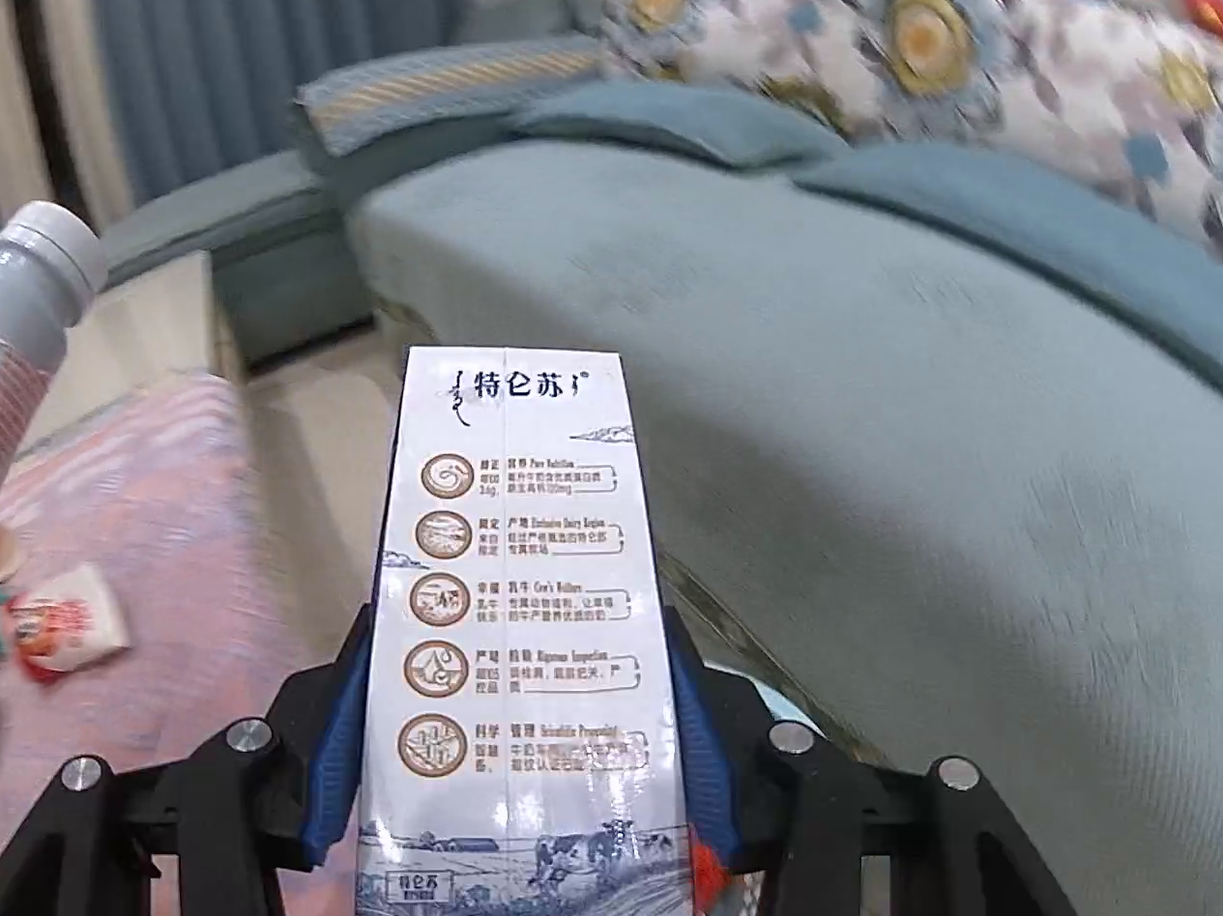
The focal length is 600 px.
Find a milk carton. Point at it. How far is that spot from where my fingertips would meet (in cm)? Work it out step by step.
Where the fingertips would meet: pixel (528, 643), depth: about 12.9 cm
Milk carton: pixel (515, 648), depth: about 10.3 cm
Forward = object depth - fingertip depth = 10.3 - 12.9 = -2.6 cm
Right of the fingertips: about -0.3 cm
Down from the fingertips: about -0.6 cm
Total distance = sqrt(forward^2 + right^2 + down^2) = sqrt((-2.6)^2 + (-0.3)^2 + (-0.6)^2) = 2.7 cm
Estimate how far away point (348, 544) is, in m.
0.896
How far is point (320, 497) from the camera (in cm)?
99.2
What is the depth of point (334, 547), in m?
0.896
